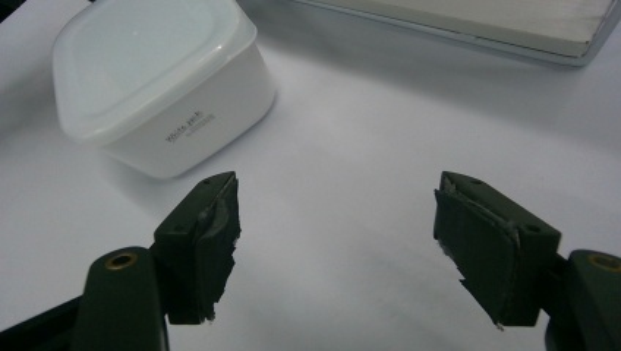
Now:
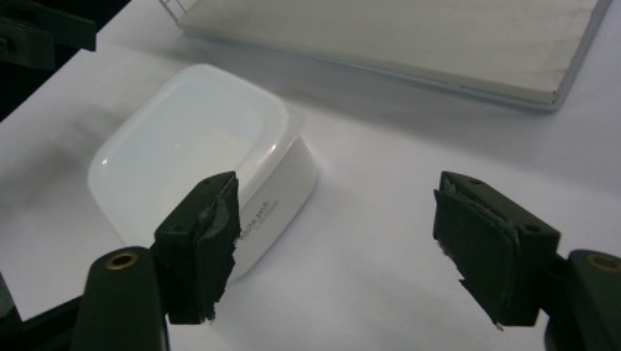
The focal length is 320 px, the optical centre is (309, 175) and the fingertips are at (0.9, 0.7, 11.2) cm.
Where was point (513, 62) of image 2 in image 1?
[539, 8]
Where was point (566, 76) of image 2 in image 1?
[602, 26]
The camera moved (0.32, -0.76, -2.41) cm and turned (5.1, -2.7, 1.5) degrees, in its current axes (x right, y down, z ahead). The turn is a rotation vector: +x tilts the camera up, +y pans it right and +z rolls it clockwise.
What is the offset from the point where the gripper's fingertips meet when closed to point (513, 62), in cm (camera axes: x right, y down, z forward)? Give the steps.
Match in image 1: (539, 8)
Lens distortion: small
Without the rotation = (539, 8) rotated by (-5.1, 2.7, -1.5) degrees = (548, 32)
Shift in x = 548 - 513 = 35 px
Pixels from centre = 548 - 309 = 239 px
Depth = (focal length · move right - pixels from centre · move ahead) / shift = (320 · 0.32 - 239 · (-2.41)) / 35 = (102.4 - (-575.99)) / 35 = 678.39 / 35 = 19.4 cm
Right of the camera = (x - centre x) · depth / focal length = (513 - 309) · 19.4 / 320 = 12.4 cm
Down from the camera = (y - centre y) · depth / focal length = (62 - 175) · 19.4 / 320 = -6.9 cm
Offset = (right, down, depth) - fingertips = (12.4, -6.9, 19.4) - (0.9, 0.7, 11.2) = (11.5, -7.6, 8.2) cm
Between the fingers? no
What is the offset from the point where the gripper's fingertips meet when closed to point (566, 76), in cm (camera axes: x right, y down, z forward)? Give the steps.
Match in image 1: (602, 26)
Lens distortion: small
Without the rotation = (602, 26) rotated by (-5.1, 2.7, -1.5) degrees = (615, 46)
Shift in x = 615 - 566 = 49 px
Pixels from centre = 615 - 309 = 306 px
Depth = (focal length · move right - pixels from centre · move ahead) / shift = (320 · 0.32 - 306 · (-2.41)) / 49 = (102.4 - (-737.46)) / 49 = 839.86 / 49 = 17.1 cm
Right of the camera ≈ 13.9 cm
Down from the camera ≈ -5.3 cm
Offset = (right, down, depth) - fingertips = (13.9, -5.3, 17.1) - (0.9, 0.7, 11.2) = (13.0, -6.0, 5.9) cm
Between the fingers? no
